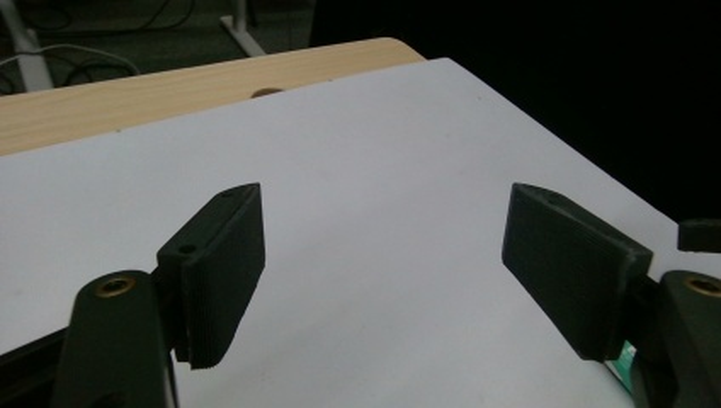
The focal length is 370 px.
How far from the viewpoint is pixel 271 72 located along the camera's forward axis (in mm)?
405

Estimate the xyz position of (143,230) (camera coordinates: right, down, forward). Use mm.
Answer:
(-135, 16, 229)

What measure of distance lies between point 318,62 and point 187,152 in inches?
8.86

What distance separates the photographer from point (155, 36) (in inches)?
59.10

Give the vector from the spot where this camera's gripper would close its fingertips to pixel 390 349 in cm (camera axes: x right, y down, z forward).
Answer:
(0.7, 8.3, 10.4)

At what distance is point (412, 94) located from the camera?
0.405 meters

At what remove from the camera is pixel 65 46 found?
1282mm

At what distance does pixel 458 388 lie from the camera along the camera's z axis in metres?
0.209

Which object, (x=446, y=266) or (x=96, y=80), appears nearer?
(x=446, y=266)

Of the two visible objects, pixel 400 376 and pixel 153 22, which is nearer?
pixel 400 376

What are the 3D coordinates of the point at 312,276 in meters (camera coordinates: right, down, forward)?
(-0.031, 0.046, 0.235)

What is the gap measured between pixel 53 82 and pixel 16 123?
1228mm

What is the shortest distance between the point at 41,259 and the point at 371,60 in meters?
0.395

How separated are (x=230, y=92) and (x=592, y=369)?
37.8 cm

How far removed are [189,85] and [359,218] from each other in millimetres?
227

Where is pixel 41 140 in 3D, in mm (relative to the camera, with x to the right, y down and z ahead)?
(-243, -49, 279)

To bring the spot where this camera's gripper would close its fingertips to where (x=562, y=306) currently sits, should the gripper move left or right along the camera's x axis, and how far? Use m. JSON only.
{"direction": "right", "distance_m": 0.038}

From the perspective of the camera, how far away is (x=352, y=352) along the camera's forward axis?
0.686 ft

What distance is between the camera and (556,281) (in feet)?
0.290

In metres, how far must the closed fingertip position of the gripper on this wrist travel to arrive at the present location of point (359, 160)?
0.208

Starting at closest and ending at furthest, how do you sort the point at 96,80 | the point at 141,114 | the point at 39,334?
the point at 39,334 → the point at 141,114 → the point at 96,80

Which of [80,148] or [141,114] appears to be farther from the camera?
[141,114]

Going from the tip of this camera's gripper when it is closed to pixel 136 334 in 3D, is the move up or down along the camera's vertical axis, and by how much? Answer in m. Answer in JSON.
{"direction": "down", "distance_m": 0.019}

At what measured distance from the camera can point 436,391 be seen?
20.5 cm

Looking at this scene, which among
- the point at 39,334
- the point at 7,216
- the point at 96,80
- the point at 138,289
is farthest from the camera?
the point at 96,80

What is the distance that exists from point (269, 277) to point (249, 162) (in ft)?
0.333

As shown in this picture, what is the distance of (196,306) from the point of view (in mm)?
71
